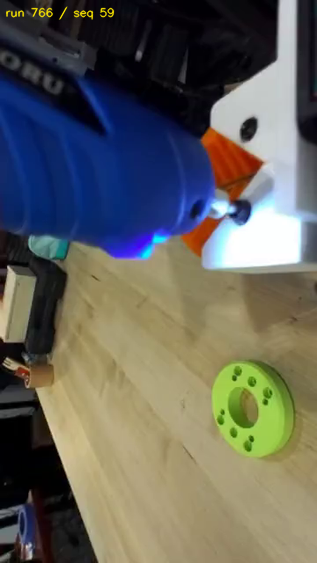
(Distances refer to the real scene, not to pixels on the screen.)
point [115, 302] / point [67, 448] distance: 35.7 cm.
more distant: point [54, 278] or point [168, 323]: Point [54, 278].
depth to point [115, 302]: 59.5 cm.
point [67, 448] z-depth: 69.4 cm.
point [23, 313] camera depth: 83.4 cm.
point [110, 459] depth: 54.0 cm.
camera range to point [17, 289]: 81.1 cm.
